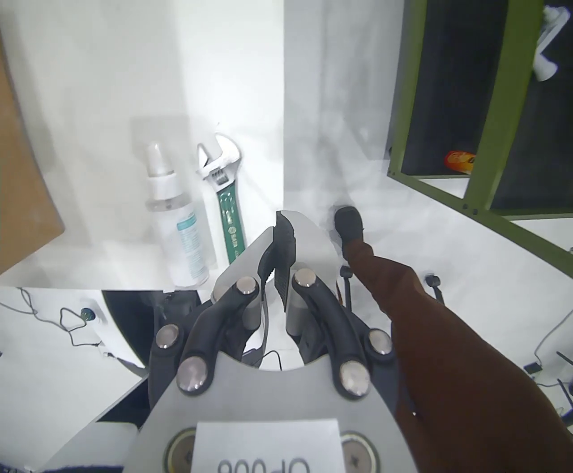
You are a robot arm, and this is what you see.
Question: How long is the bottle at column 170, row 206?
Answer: about 13.7 cm

